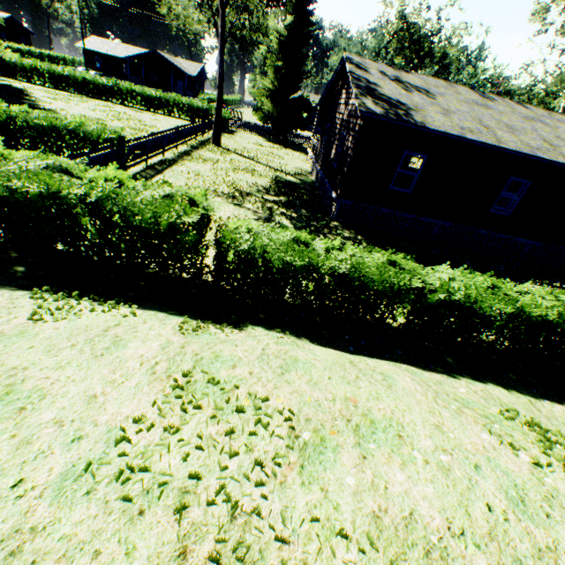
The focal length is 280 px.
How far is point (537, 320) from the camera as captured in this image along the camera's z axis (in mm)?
5949

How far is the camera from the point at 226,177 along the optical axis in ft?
50.2

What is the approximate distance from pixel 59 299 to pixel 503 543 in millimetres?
6615

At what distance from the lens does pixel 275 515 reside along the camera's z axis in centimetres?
228

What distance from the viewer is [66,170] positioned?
592 centimetres

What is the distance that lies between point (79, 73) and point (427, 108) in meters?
37.6

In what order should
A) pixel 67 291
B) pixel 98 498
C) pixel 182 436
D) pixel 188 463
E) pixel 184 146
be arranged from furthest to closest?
pixel 184 146
pixel 67 291
pixel 182 436
pixel 188 463
pixel 98 498

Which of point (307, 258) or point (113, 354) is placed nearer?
point (113, 354)

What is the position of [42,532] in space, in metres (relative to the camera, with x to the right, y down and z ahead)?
(-1.69, 1.76, 1.99)

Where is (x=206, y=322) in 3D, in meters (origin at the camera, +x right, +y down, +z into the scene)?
(-1.45, 0.76, 5.38)

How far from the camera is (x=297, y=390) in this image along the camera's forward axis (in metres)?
3.63

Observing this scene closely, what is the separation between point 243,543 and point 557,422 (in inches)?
253

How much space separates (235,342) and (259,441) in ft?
6.51

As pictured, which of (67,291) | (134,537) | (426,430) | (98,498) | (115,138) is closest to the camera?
(134,537)

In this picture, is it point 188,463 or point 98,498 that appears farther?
point 188,463

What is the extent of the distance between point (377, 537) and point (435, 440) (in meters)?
1.42

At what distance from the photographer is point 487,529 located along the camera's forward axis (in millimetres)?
2398

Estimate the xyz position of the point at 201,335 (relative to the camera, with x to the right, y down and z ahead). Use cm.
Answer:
(-135, 89, 472)

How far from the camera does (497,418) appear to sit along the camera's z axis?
391 cm

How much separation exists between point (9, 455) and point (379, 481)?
328cm

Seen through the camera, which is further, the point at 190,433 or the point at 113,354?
the point at 113,354

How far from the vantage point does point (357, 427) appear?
3.24 m

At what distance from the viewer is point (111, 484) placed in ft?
7.59
